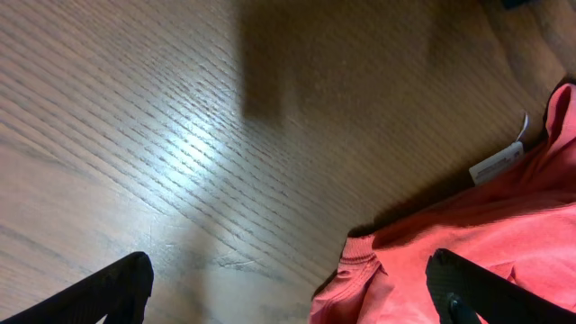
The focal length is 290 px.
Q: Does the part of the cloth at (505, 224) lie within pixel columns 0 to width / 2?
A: No.
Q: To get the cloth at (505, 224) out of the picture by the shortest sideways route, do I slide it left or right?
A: Right.
